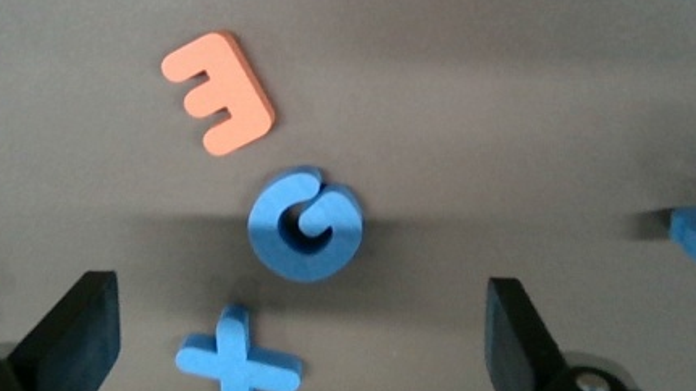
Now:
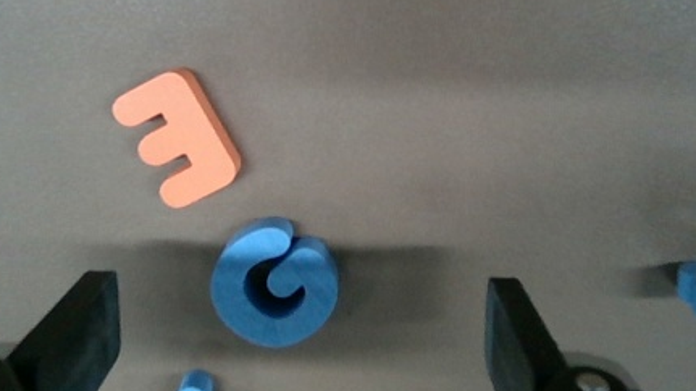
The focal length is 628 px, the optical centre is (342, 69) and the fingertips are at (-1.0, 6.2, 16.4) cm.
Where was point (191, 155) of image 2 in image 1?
[231, 108]
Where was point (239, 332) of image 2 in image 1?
[274, 268]
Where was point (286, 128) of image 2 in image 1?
[316, 85]
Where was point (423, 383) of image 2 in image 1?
[440, 317]
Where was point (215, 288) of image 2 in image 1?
[252, 229]
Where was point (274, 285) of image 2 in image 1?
[304, 226]
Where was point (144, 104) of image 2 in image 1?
[189, 62]
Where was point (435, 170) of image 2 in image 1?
[450, 125]
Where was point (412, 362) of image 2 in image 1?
[430, 298]
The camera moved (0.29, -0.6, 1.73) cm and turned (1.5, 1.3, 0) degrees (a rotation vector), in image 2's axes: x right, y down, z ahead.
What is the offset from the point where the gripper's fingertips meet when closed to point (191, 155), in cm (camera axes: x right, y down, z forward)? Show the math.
Match in image 1: (231, 108)
Lens distortion: small
With the camera's turn undone = (231, 108) rotated by (-1.5, -1.3, 0) degrees = (216, 125)
Shift in y = 125 - 155 = -30 px
Pixels from centre = 125 - 69 = 56 px
Depth = (focal length · move down - pixels from centre · move ahead) / shift = (628 · (-0.6) - 56 · 1.73) / (-30) = (-376.8 - 96.88) / (-30) = -473.68 / (-30) = 15.8 cm
Right of the camera = (x - centre x) · depth / focal length = (191 - 342) · 15.8 / 628 = -3.8 cm
Down from the camera = (y - centre y) · depth / focal length = (155 - 69) · 15.8 / 628 = 2.2 cm
From the fingertips = (right, down, depth) - fingertips = (-3.8, 2.2, 15.8) - (-1.0, 6.2, 16.4) = (-2.8, -4.0, -0.6) cm
Between the fingers? no
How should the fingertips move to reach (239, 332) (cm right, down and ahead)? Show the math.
Match in image 1: (274, 268)
Lens distortion: small
With the camera's turn undone = (274, 268) rotated by (-1.5, -1.3, 0) degrees = (259, 287)
Shift in y = 287 - 332 = -45 px
Pixels from centre = 287 - 69 = 218 px
Depth = (focal length · move down - pixels from centre · move ahead) / shift = (628 · (-0.6) - 218 · 1.73) / (-45) = (-376.8 - 377.14) / (-45) = -753.94 / (-45) = 16.8 cm
Right of the camera = (x - centre x) · depth / focal length = (239 - 342) · 16.8 / 628 = -2.8 cm
Down from the camera = (y - centre y) · depth / focal length = (332 - 69) · 16.8 / 628 = 7.0 cm
From the fingertips = (right, down, depth) - fingertips = (-2.8, 7.0, 16.8) - (-1.0, 6.2, 16.4) = (-1.8, 0.8, 0.4) cm
Between the fingers? yes
